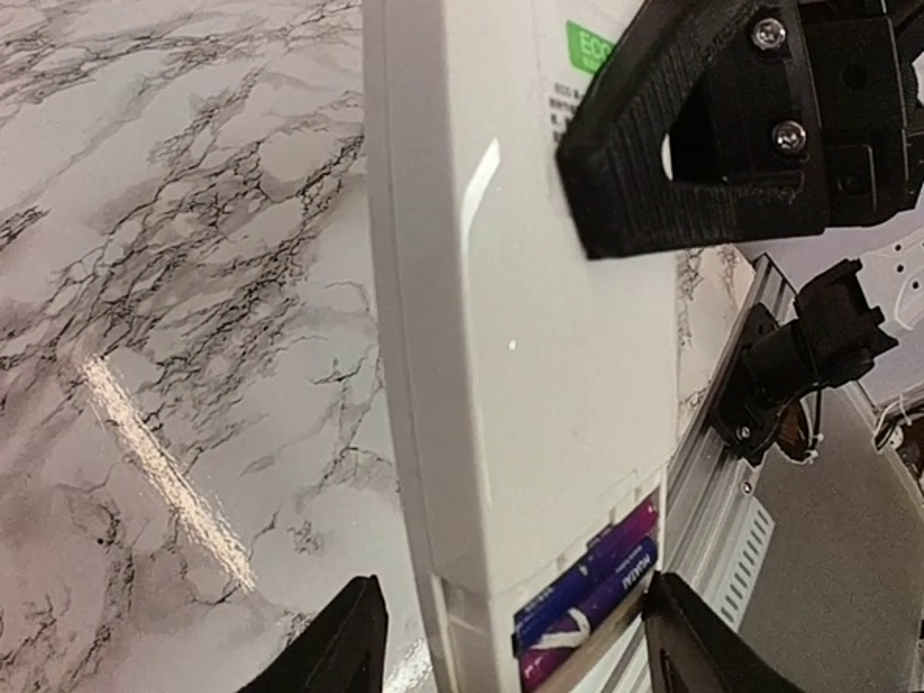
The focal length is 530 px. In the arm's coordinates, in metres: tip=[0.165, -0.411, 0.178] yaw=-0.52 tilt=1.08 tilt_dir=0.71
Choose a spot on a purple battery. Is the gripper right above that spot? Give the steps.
Purple battery: pixel (567, 634)
Where the gripper would land: (514, 603)
Error right in the picture ≈ -0.005 m, ignoring height (the point only appears right of the landing spot because of the viewpoint)
Error up in the picture ≈ -0.006 m
Picture right, in the arm's axes = (cos(yaw), sin(yaw)) = (cos(-0.52), sin(-0.52)) = (0.868, -0.497)
Picture up, in the arm's axes = (-sin(yaw), cos(yaw)) = (0.497, 0.868)
Move = error right * picture right + error up * picture up = -0.005 * (0.868, -0.497) + (-0.006) * (0.497, 0.868) = (-0.007, -0.003) m
New position = tip + move = (0.165, -0.411) + (-0.007, -0.003) = (0.158, -0.414) m
Length of the move = sqrt((-0.007)^2 + (-0.003)^2) = 0.008 m
Lined up (within 0.02 m)? 0.008 < 0.02, so yes
